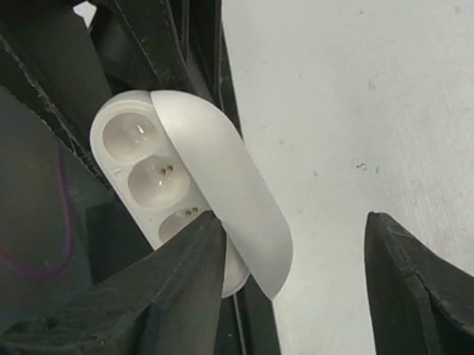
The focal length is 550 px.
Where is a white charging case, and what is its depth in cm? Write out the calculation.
Pixel: (180, 170)
Opposite edges: (142, 231), (252, 158)
Apparent size = √((252 − 142)² + (231 − 158)²) = 132 px
True size ≈ 3.7 cm
Depth = focal length × true size / apparent size = 550 × 3.7 / 132 = 15.4 cm
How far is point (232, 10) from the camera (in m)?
0.609
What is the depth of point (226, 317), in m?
0.505
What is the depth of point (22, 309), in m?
0.536
